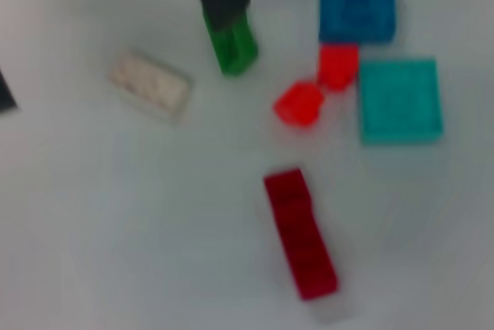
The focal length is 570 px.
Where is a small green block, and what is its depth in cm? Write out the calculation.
Pixel: (235, 45)
Opposite edges: (213, 47), (252, 34)
Span in the image = sqrt((252 - 213)^2 + (47 - 34)^2) = 41 px
Real span ≈ 1.8 cm
Depth = focal length * real span / span in the image = 570 * 1.8 / 41 = 25.0 cm
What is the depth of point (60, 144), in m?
0.246
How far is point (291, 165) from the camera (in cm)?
24.2
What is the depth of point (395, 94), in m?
0.239
